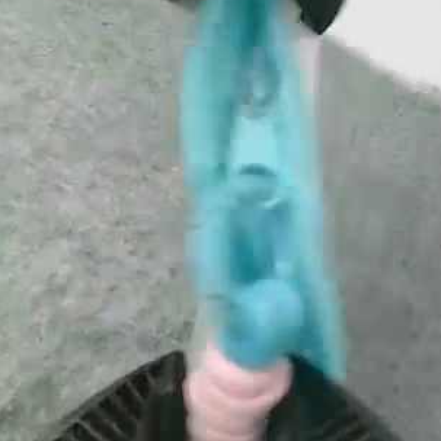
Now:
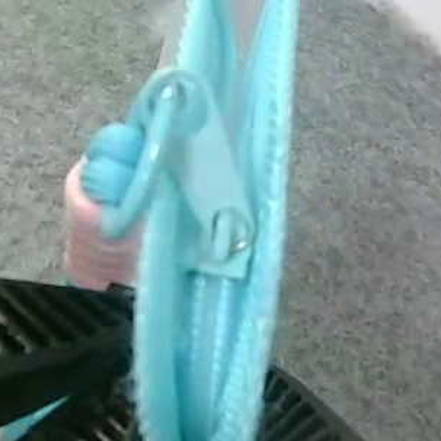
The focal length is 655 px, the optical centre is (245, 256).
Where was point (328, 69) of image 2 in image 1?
[388, 147]
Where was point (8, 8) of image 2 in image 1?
[106, 97]
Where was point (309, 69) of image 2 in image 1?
[371, 147]
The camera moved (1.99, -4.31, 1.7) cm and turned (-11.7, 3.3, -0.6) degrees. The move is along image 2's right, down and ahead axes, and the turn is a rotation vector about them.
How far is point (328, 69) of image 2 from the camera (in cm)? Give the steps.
Match in image 1: (388, 147)
Lens distortion: small
Without the rotation = (388, 147) rotated by (11.7, -3.3, 0.6) degrees = (358, 6)
Disparity in y = 6 - 69 = -63 px
Pixels from centre = 6 - 256 = -250 px
Depth = (focal length * move down - pixels from centre * move ahead) / disparity = (655 * (-4.31) - (-250) * 1.7) / (-63) = (-2823.05 - (-425)) / (-63) = -2398.05 / (-63) = 38.1 cm
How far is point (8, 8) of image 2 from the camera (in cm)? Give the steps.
Match in image 1: (106, 97)
Lens distortion: small
Without the rotation = (106, 97) rotated by (11.7, -3.3, 0.6) degrees = (56, -60)
Disparity in y = -60 - 8 = -68 px
Pixels from centre = -60 - 256 = -316 px
Depth = (focal length * move down - pixels from centre * move ahead) / disparity = (655 * (-4.31) - (-316) * 1.7) / (-68) = (-2823.05 - (-537.2)) / (-68) = -2285.85 / (-68) = 33.6 cm
